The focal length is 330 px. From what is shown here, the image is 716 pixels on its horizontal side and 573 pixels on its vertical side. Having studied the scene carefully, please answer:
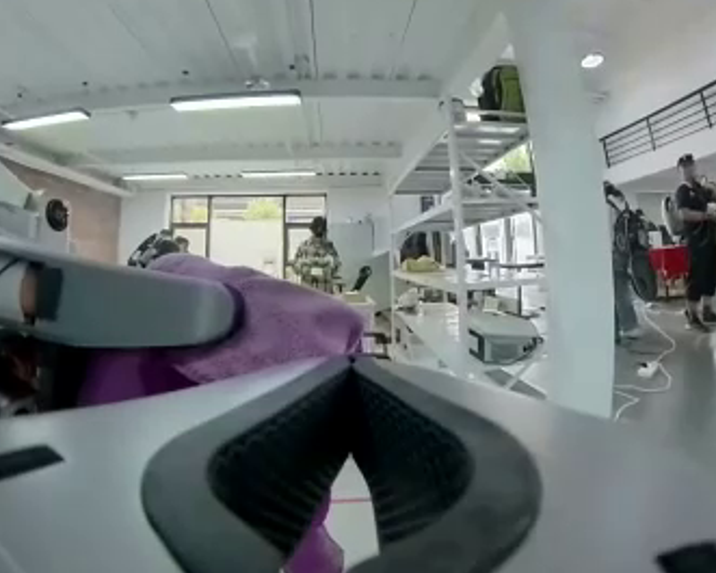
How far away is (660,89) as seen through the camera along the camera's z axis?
437.8cm

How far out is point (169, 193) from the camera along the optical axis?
5279mm

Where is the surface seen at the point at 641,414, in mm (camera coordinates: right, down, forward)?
(1414, 735, 1386)

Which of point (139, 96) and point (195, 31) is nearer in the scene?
point (195, 31)

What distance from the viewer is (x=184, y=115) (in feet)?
10.87

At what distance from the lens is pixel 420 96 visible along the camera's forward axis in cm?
273.8

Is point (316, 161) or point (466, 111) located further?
point (316, 161)

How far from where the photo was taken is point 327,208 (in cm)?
567.0

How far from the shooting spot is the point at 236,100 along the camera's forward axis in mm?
2354

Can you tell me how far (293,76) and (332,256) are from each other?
189.8cm

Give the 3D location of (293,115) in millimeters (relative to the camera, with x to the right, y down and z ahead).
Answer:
(-797, -2008, 3507)

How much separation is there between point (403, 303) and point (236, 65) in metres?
2.63

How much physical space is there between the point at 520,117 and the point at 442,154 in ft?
2.08

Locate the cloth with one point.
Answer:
(252, 318)

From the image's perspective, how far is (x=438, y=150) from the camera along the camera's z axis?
1951mm

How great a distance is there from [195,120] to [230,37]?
1828 mm

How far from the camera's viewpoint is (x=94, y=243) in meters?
4.96

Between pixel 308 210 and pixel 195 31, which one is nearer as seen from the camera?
pixel 195 31
